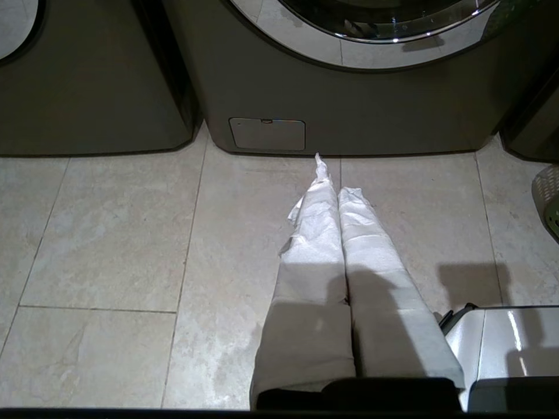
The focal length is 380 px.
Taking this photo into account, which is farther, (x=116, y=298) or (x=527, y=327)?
(x=116, y=298)

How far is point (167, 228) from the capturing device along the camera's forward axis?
85.4 centimetres

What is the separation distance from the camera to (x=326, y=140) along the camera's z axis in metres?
0.840

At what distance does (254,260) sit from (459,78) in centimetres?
53.1

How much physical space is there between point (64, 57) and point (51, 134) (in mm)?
248

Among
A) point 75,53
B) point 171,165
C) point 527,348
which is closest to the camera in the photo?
point 527,348

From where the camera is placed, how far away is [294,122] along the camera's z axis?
787 mm

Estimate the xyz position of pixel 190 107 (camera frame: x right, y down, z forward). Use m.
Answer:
(-0.200, -0.229, 0.879)

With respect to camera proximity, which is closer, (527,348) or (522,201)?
(527,348)

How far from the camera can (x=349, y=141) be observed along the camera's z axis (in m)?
0.844

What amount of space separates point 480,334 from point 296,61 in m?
0.502

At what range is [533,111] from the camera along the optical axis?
0.773m

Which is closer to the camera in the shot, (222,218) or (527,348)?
(527,348)

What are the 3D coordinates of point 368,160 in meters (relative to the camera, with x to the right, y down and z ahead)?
(0.216, -0.118, 0.907)

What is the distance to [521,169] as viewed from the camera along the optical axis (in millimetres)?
877

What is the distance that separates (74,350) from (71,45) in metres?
0.560

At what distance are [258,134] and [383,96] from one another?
0.274 meters

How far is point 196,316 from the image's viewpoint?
77.3cm

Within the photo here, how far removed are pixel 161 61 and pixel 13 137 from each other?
0.418 metres

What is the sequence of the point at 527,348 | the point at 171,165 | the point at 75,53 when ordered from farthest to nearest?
the point at 171,165, the point at 75,53, the point at 527,348

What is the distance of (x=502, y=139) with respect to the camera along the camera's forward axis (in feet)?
2.949

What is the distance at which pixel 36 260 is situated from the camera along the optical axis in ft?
2.776

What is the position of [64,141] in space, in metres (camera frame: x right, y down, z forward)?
(-0.478, -0.151, 0.880)
